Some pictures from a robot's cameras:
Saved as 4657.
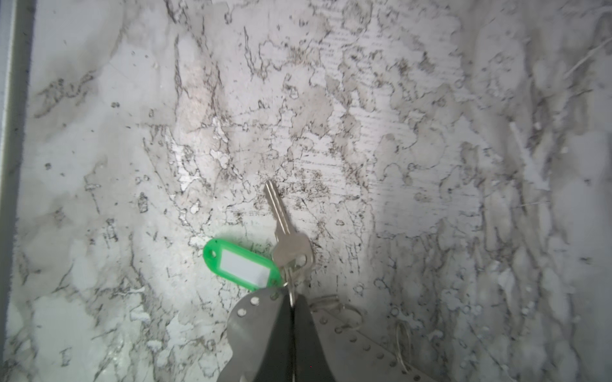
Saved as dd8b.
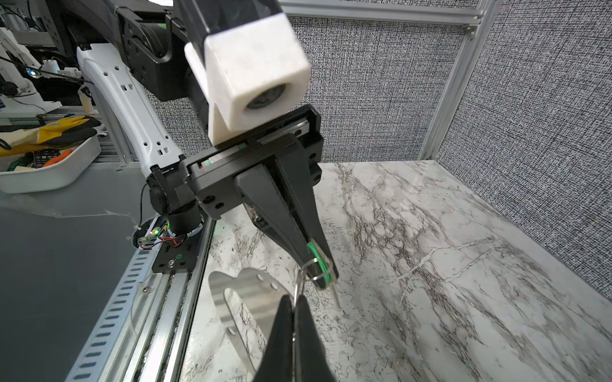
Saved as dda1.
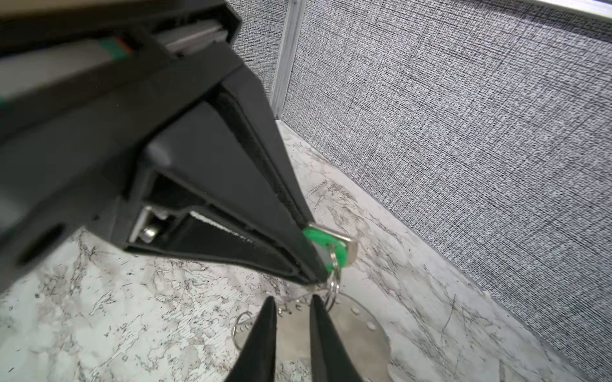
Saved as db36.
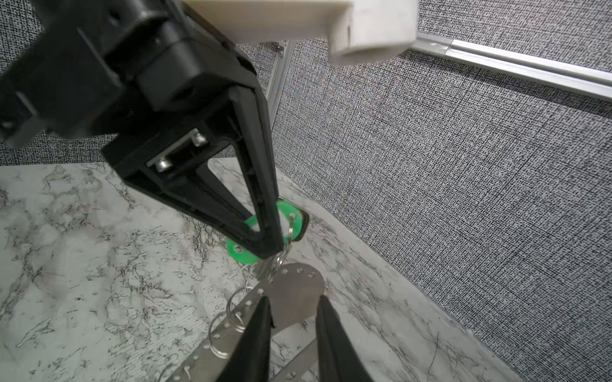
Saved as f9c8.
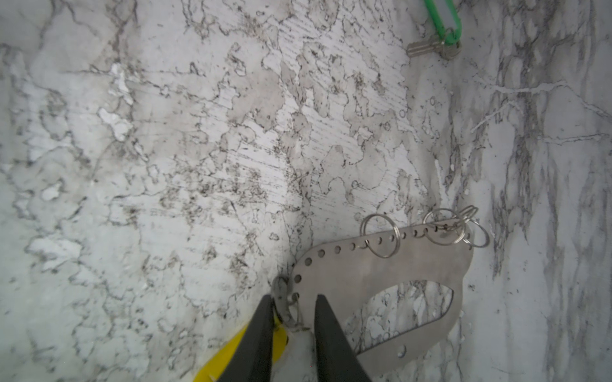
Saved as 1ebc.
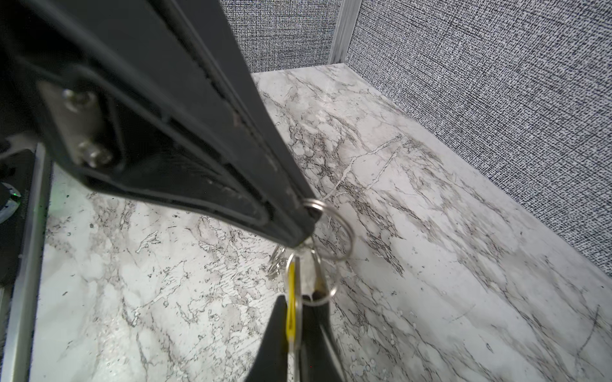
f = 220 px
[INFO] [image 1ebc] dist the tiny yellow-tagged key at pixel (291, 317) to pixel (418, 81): 648 mm
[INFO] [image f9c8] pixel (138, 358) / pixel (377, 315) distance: 124 mm
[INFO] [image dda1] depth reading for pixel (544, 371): 426 mm
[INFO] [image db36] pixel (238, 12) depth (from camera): 77 mm
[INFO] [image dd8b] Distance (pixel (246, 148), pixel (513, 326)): 480 mm
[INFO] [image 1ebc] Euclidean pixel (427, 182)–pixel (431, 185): 9 mm
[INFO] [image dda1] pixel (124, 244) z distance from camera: 75 mm
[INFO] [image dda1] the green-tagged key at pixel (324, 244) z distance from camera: 87 mm
